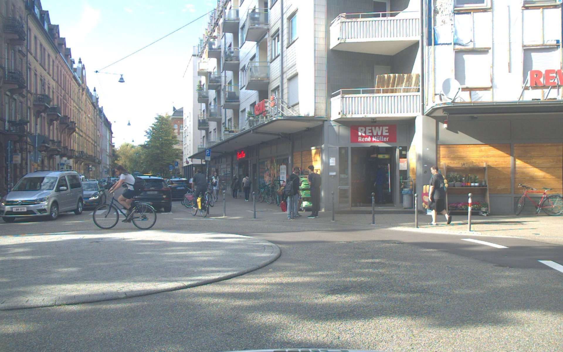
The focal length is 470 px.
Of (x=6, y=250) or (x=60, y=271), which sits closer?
(x=60, y=271)

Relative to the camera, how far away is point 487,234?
1200 centimetres

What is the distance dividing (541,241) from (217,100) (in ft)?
116

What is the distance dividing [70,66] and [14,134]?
3640 centimetres

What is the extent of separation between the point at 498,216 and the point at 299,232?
7.75 meters

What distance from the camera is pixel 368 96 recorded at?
18.1 meters

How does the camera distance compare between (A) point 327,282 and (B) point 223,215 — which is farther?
(B) point 223,215

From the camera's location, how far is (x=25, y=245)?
9534 mm

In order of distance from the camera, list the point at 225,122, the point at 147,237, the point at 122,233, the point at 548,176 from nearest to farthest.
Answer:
1. the point at 147,237
2. the point at 122,233
3. the point at 548,176
4. the point at 225,122

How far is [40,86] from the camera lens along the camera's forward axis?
142 ft

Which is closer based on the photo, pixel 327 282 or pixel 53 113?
pixel 327 282

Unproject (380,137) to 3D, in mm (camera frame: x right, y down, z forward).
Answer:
(3756, -1357, 18785)

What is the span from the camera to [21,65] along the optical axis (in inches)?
1547

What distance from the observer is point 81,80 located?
77.3 metres

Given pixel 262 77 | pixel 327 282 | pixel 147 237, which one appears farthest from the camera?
pixel 262 77

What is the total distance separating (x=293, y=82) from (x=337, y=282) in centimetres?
1631

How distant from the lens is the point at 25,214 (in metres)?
16.8

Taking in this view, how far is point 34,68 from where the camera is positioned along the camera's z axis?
43224mm

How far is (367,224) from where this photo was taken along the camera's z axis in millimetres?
14831

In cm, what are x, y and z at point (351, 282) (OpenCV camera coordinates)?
(91, 146, 661)

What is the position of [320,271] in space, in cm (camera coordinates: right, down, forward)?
(52, 144, 730)

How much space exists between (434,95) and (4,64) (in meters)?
30.1

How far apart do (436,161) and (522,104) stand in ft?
11.3
